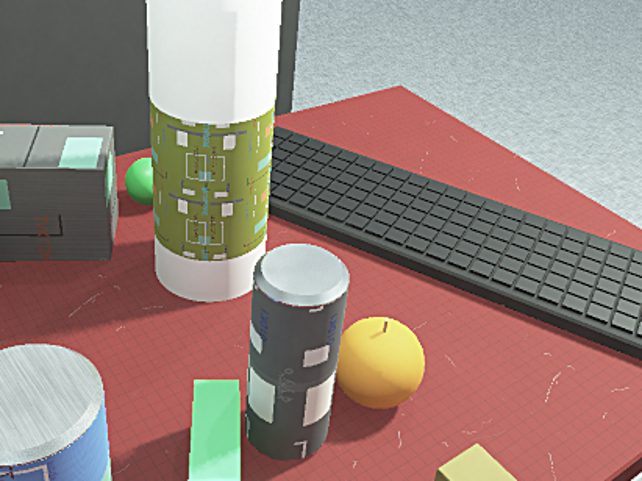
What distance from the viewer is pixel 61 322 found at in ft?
1.836

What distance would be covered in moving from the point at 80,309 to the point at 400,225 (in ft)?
0.900

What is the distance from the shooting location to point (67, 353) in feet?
1.272

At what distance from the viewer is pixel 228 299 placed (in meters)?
0.596

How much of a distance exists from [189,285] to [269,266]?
0.589 ft

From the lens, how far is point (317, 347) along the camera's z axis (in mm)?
424

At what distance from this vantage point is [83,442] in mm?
359

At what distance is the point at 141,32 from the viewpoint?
37.68 inches

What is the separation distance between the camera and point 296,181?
710mm

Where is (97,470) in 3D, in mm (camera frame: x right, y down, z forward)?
(-110, 113, 382)

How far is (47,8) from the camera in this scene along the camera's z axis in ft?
2.852

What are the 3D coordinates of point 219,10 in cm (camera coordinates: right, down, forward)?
(-6.1, -13.9, 45.5)

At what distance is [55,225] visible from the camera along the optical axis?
1.944 ft

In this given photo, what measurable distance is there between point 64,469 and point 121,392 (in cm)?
15.8

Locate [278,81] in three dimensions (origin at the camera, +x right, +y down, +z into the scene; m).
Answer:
(-0.063, -0.238, 1.139)
